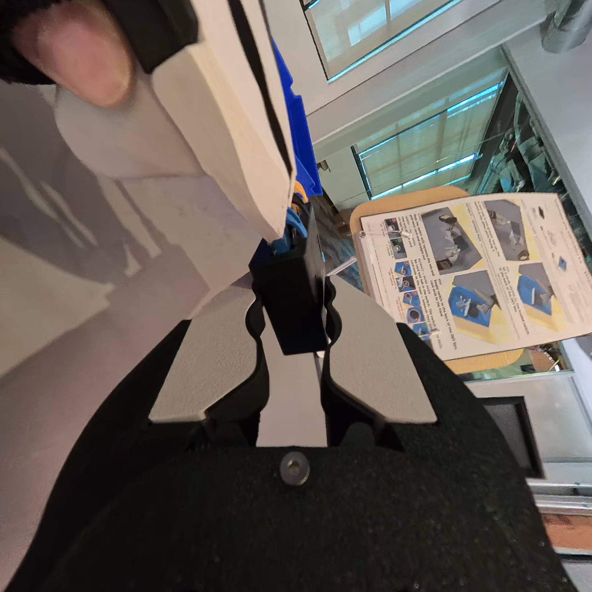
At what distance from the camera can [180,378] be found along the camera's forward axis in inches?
2.75

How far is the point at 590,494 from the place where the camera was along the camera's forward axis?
10.164 feet

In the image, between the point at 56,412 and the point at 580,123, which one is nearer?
the point at 56,412

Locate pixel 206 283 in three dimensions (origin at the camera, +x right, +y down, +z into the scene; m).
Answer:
(-0.095, -0.014, 0.262)

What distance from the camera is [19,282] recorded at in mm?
135

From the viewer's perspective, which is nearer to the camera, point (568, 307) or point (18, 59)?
point (18, 59)

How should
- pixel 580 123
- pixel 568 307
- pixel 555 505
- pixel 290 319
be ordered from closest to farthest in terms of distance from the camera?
1. pixel 290 319
2. pixel 568 307
3. pixel 580 123
4. pixel 555 505

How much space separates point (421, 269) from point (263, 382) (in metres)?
0.45

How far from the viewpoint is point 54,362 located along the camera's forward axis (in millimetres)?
140

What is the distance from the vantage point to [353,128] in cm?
322.9

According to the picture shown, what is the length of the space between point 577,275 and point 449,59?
130.73 inches

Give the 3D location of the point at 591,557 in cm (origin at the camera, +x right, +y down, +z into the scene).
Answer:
(62.7, 55.4, 52.7)

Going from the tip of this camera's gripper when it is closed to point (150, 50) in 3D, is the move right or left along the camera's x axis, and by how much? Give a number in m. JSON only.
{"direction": "left", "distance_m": 0.028}

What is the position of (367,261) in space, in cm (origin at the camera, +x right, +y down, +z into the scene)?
(12.6, -6.1, 43.9)

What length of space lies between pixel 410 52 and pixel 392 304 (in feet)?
12.02

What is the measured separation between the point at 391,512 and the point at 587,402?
14.634 feet

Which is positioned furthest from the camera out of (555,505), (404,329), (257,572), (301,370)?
(555,505)

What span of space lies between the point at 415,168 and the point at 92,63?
5.84 m

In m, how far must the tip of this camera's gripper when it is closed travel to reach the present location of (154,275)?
0.14

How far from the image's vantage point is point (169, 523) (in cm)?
4.1

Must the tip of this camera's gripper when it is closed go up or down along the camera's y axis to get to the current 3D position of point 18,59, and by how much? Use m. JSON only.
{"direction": "up", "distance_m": 0.043}

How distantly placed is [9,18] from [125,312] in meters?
0.16

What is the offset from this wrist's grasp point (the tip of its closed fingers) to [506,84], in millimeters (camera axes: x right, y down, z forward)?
(2777, -2778, 3139)

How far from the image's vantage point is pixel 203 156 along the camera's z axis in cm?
6.6

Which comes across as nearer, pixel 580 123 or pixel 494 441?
pixel 494 441

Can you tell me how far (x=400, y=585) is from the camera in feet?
0.12

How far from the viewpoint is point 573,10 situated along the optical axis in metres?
2.00
